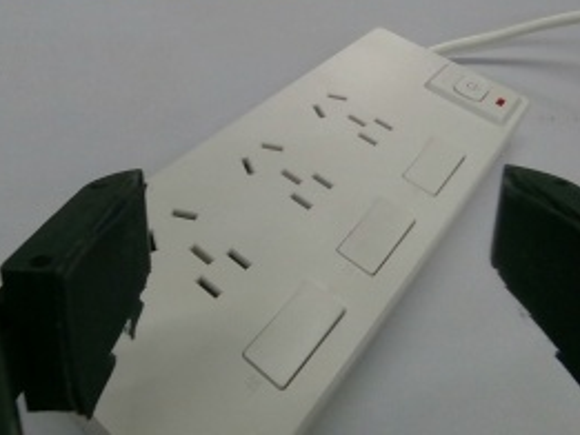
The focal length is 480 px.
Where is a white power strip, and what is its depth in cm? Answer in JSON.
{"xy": [301, 214], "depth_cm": 15.9}
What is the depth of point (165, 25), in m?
0.273
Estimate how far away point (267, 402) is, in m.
0.117
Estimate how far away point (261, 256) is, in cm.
14.6
